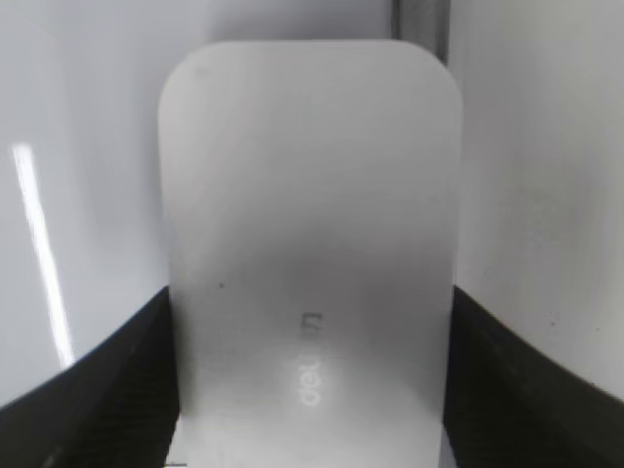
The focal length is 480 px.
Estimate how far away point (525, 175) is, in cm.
14.8
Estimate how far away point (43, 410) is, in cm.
6.9
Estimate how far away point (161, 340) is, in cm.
9.5
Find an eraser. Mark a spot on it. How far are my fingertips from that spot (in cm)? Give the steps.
Where the fingertips would meet: pixel (309, 316), depth: about 12.1 cm
Eraser: pixel (307, 175), depth: about 9.8 cm
Forward = object depth - fingertip depth = 9.8 - 12.1 = -2.3 cm
Right of the fingertips: about 0.0 cm
Down from the fingertips: about -3.4 cm
Total distance = sqrt(forward^2 + right^2 + down^2) = sqrt((-2.3)^2 + 0.0^2 + (-3.4)^2) = 4.1 cm
